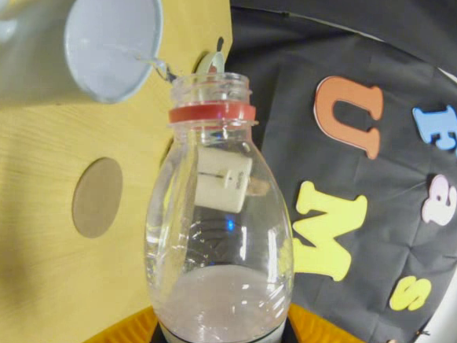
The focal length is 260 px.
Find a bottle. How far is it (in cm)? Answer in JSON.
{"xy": [217, 219], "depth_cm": 8.8}
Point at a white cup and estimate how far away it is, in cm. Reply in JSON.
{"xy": [56, 46], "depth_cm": 5.2}
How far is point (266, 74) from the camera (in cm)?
77.0
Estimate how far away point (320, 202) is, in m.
0.826
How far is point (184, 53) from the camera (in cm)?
39.4
